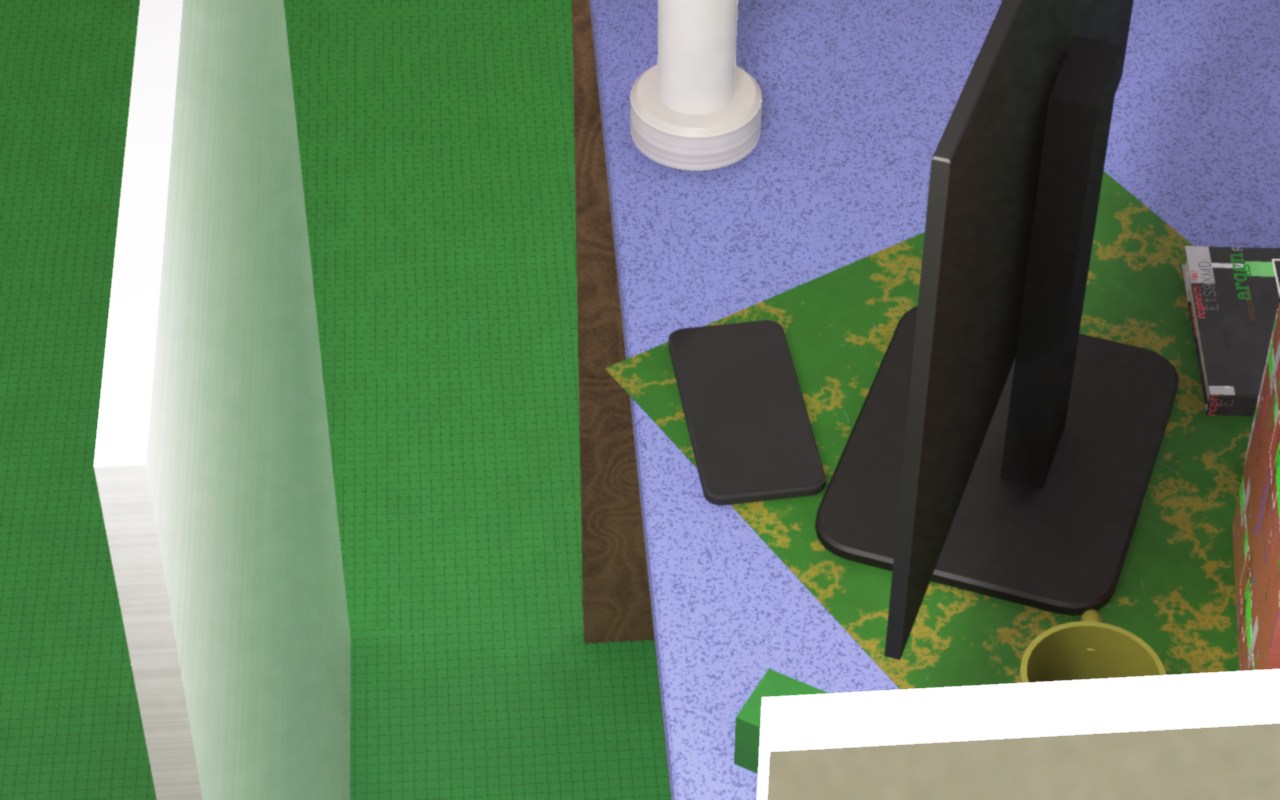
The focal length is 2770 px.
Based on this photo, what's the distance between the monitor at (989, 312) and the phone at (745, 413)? 0.27 metres.
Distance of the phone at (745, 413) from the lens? 1.61 metres.
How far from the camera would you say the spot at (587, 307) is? 2.21 metres.
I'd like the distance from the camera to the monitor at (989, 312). 1.37 metres.
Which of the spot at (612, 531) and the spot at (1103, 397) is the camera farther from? The spot at (612, 531).
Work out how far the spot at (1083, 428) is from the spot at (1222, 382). 0.09 metres.
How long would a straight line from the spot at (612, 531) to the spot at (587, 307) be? 0.26 metres.
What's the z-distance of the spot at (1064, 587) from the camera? 1.51 metres.
